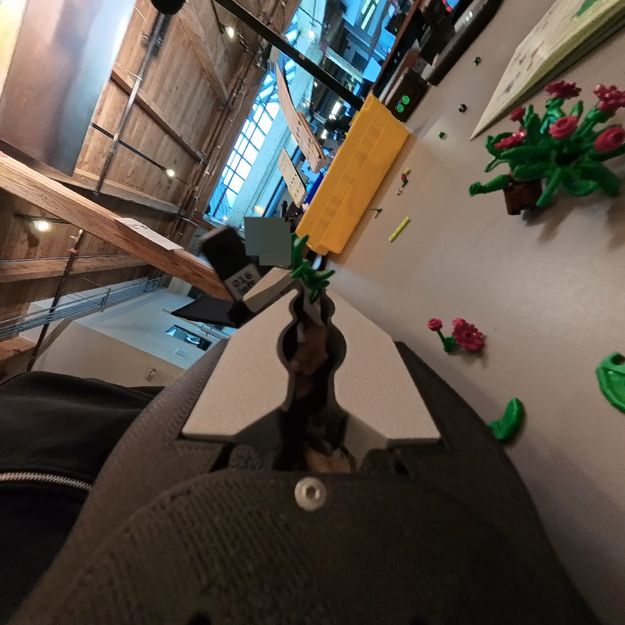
Query: Depth estimate for the point at (62, 227), please. (in m) No need to be exact. Number only.
Result: 3.3
Query: Quick check: how far is the sprig @ (309, 270) from the point at (25, 256), in m? No need to be exact. Number only.
Result: 4.5
Query: If I'm looking through this camera, how far away is the point at (123, 341), in m? No need to be exact. Number only.
Result: 3.7
Query: the sprig @ (309, 270) vs the point at (56, 276), which is further away
Result: point at (56, 276)
